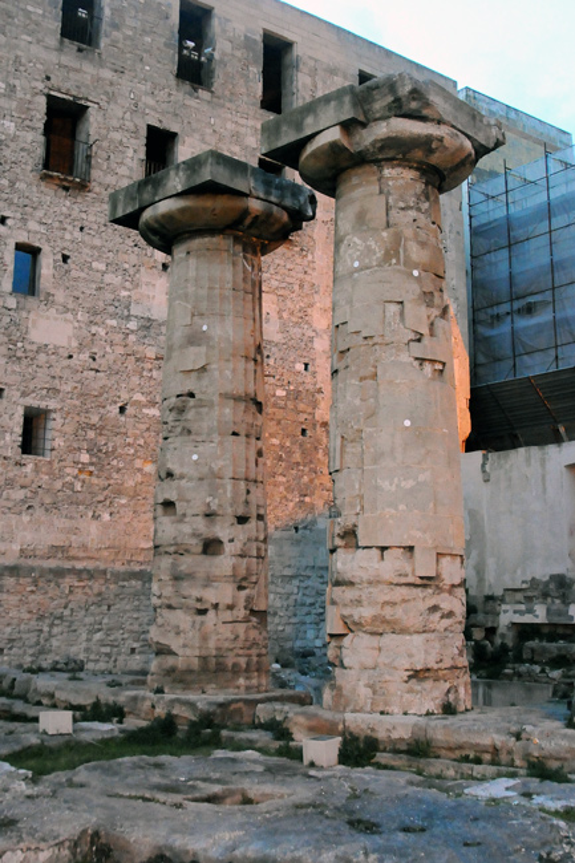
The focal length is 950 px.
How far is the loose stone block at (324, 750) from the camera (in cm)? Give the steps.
Opposite edges: (302, 752), (339, 752)
True size ~ 26.7 cm
Size in pixels = 339 - 302 = 37 px
Distance from the camera = focal length * true size / size in pixels = 950 * 26.7 / 37 = 685.5 cm
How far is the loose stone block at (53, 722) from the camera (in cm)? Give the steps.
Opposite edges: (38, 722), (73, 722)
True size ~ 30.6 cm
Size in pixels = 73 - 38 = 35 px
Distance from the camera = focal length * true size / size in pixels = 950 * 30.6 / 35 = 830.6 cm
